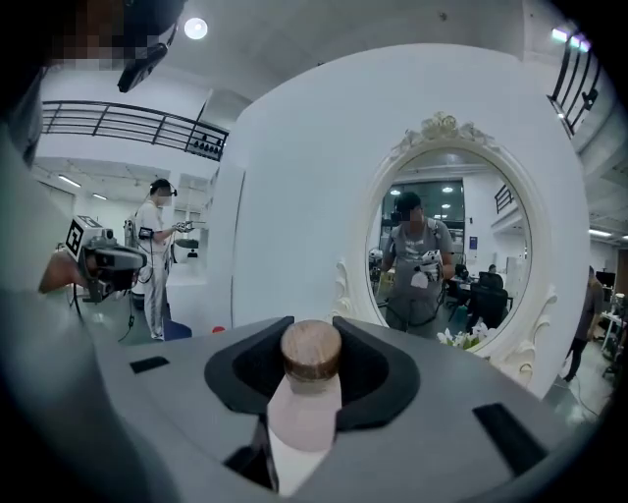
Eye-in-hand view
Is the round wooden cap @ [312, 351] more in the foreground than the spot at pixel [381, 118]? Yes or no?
Yes
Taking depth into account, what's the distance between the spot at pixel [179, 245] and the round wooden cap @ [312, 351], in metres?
2.903
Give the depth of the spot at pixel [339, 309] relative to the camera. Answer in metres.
0.473
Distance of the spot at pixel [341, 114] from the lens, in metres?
0.507
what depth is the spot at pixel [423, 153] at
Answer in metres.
0.312
